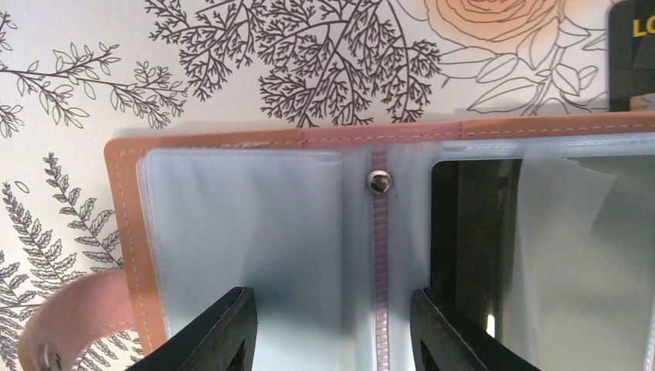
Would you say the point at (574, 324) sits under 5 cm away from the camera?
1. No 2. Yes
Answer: 1.
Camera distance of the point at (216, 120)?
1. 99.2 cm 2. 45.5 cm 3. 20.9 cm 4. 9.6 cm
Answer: 4.
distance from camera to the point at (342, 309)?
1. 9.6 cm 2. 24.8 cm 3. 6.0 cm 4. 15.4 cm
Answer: 1.
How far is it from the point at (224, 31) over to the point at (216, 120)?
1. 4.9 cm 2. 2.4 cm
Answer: 2.
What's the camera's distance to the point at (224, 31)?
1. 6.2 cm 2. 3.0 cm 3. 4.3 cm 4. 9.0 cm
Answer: 4.
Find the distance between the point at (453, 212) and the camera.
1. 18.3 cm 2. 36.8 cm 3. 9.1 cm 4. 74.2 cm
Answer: 3.
